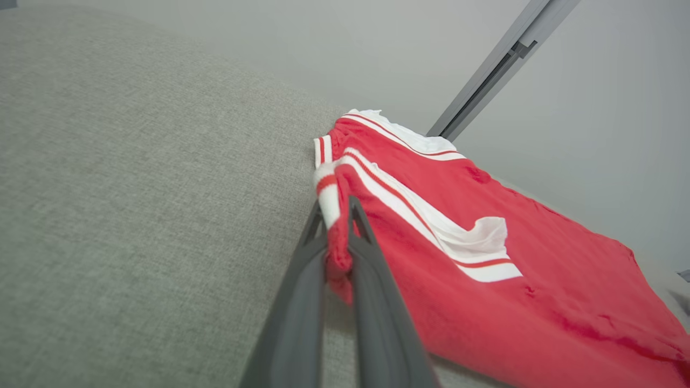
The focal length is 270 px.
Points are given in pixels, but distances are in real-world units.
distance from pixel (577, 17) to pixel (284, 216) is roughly 62.8 cm
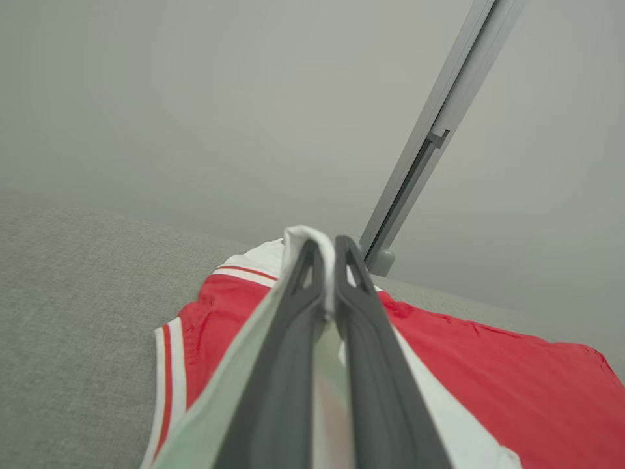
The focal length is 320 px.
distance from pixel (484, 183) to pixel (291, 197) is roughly 37.1 cm
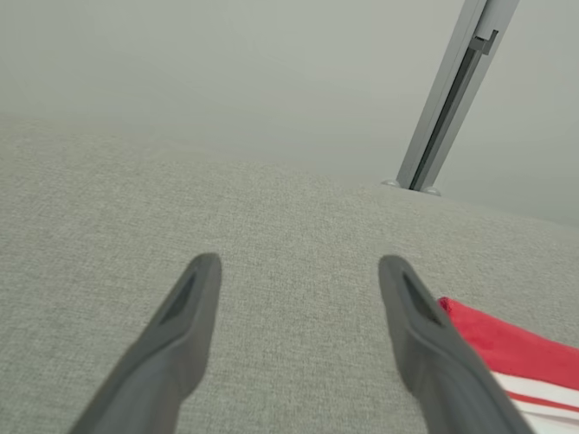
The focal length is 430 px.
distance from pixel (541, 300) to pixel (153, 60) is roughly 60.8 cm
